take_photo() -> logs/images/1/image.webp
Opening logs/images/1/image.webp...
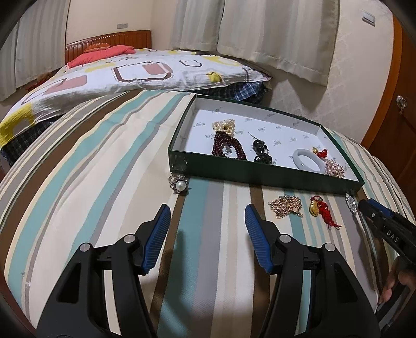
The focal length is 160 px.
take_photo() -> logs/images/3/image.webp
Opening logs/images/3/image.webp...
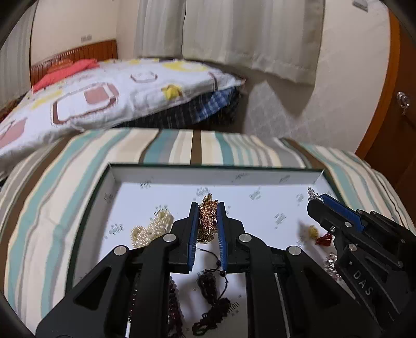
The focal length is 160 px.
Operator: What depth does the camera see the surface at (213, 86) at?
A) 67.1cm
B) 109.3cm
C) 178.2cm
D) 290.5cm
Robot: A) 67.1cm
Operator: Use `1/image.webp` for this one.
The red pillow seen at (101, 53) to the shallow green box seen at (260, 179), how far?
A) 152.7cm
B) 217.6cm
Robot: B) 217.6cm
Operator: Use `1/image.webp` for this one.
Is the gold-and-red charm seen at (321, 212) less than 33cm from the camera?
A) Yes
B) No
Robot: A) Yes
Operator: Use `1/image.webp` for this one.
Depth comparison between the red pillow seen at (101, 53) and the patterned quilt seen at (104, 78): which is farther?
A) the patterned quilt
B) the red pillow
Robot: B) the red pillow
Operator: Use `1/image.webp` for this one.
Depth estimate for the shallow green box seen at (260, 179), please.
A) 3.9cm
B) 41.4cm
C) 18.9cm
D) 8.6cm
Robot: C) 18.9cm
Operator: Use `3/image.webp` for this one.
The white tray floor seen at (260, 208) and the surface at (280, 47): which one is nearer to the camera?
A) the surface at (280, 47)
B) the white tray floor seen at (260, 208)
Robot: B) the white tray floor seen at (260, 208)
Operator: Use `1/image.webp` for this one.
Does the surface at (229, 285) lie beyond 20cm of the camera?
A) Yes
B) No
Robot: B) No
